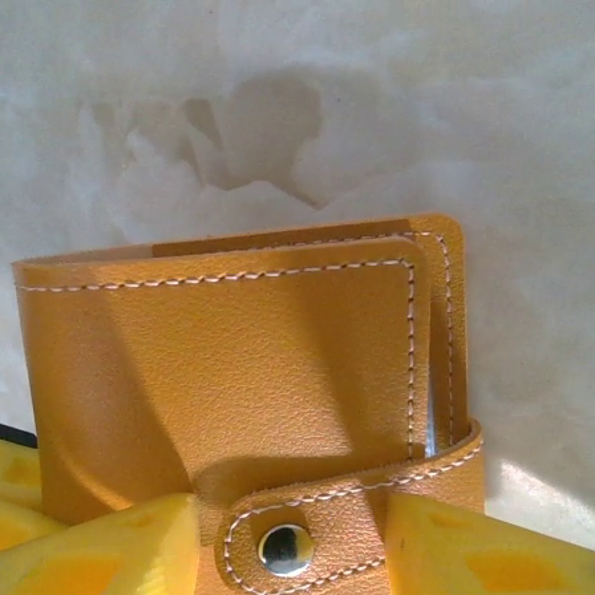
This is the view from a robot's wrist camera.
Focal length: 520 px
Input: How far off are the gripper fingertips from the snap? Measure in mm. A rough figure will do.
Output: about 5 mm
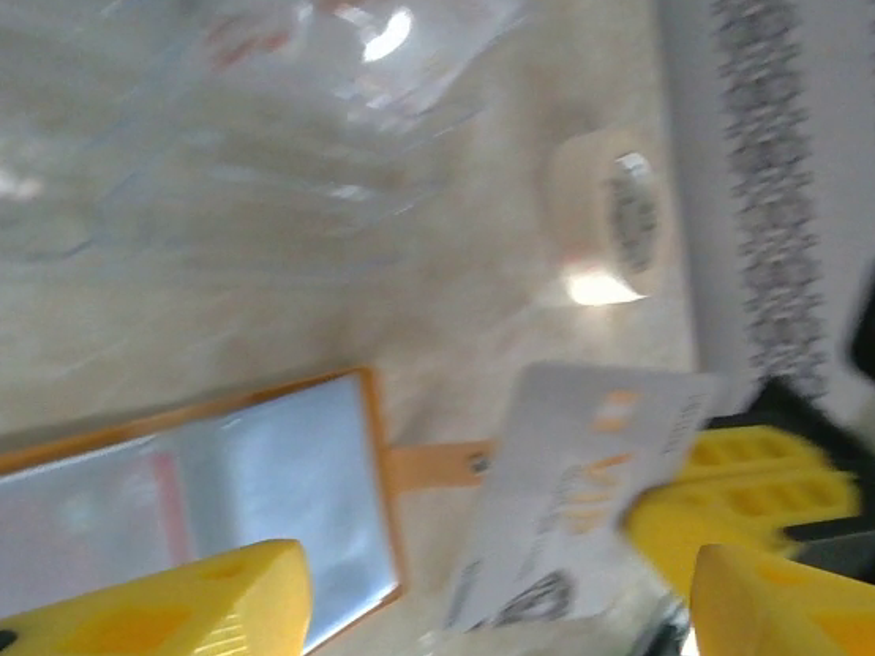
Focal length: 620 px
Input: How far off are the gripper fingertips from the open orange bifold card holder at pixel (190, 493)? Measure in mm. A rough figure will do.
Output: about 141 mm
